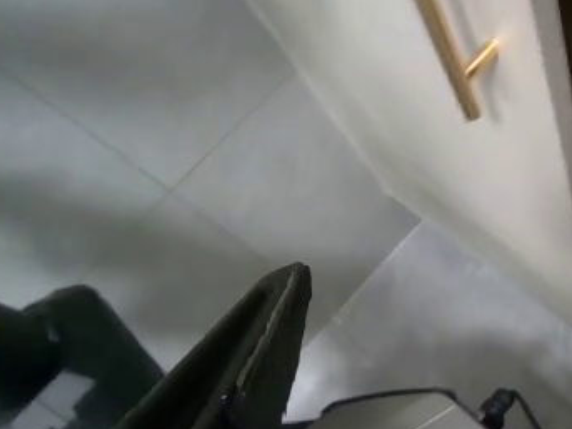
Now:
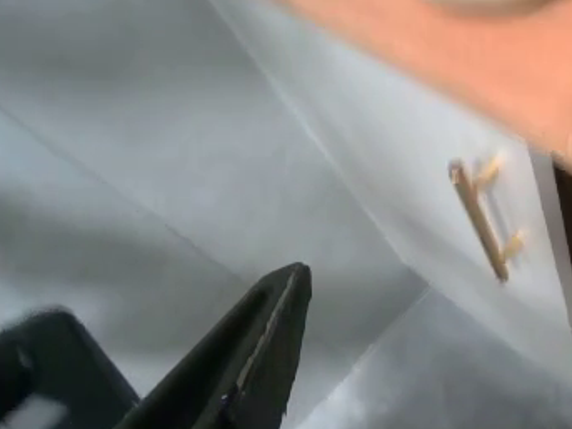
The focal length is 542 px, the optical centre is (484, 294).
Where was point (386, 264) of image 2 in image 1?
[362, 188]
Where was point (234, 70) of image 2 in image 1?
out of view
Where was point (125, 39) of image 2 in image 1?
out of view
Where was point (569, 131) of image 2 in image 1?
out of view
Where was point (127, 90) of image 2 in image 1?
out of view
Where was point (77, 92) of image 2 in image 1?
out of view
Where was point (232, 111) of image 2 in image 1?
out of view
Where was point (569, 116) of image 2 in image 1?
out of view
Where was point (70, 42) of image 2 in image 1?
out of view
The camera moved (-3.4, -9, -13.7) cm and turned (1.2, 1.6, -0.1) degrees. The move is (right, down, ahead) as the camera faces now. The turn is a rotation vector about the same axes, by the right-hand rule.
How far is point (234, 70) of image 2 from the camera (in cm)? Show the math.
Same point in image 1: out of view, so can't triangulate
Depth ≈ 57.6 cm
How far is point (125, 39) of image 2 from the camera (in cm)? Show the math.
Same point in image 1: out of view, so can't triangulate
Depth ≈ 49.7 cm
